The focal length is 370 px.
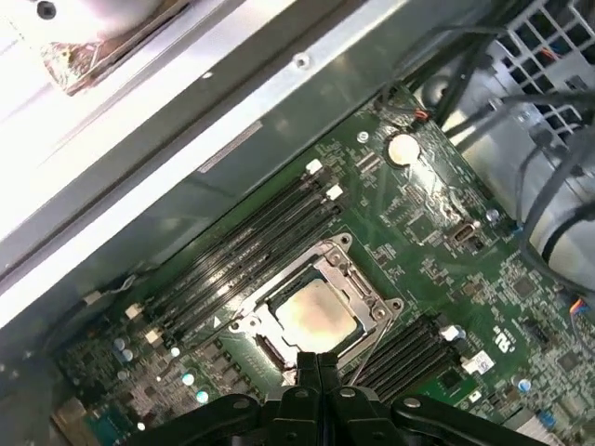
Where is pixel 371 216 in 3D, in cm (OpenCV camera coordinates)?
(5.1, -0.7, 24.7)

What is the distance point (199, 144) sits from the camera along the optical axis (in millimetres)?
99

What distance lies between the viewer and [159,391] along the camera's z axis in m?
0.250

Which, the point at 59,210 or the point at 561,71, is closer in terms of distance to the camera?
the point at 59,210

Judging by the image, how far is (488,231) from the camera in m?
0.246

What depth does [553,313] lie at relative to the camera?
24.5cm

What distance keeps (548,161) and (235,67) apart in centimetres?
25.2

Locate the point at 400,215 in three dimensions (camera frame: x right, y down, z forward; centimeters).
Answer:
(7.0, -0.8, 24.6)

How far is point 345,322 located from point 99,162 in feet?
0.601

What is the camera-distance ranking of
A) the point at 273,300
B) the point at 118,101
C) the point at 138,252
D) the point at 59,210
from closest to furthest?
1. the point at 59,210
2. the point at 138,252
3. the point at 273,300
4. the point at 118,101

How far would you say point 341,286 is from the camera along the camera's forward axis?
0.787 feet

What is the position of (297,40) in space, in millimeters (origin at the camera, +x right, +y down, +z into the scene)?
(0, -50, 98)

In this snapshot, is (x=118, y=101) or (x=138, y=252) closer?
(x=138, y=252)

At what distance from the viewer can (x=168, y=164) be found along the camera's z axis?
0.099 m

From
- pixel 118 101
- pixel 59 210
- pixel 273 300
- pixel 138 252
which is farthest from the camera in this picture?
pixel 118 101

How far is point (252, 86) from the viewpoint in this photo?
99 mm

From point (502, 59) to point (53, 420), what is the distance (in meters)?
0.369

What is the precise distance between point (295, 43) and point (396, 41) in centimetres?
7.4

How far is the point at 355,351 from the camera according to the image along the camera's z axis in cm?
24.5

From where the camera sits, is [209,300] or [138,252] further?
[209,300]

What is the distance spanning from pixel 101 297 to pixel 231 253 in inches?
3.20

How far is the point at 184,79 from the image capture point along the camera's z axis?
27.3cm

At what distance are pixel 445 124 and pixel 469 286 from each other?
0.114 m
